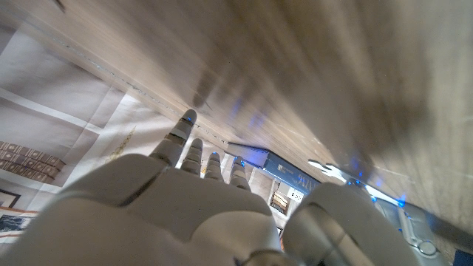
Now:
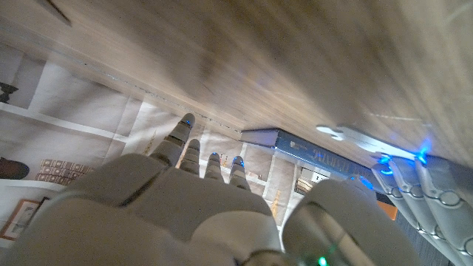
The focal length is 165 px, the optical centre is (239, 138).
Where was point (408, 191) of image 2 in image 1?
hidden
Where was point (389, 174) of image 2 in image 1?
hidden
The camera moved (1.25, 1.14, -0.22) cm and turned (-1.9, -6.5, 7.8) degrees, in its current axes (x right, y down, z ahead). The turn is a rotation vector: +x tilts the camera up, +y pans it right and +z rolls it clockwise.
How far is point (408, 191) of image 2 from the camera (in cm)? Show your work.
Match in image 1: hidden, so can't triangulate
Depth ≈ 13.0 cm
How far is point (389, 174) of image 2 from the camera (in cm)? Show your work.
Match in image 1: hidden, so can't triangulate
Depth ≈ 15.2 cm
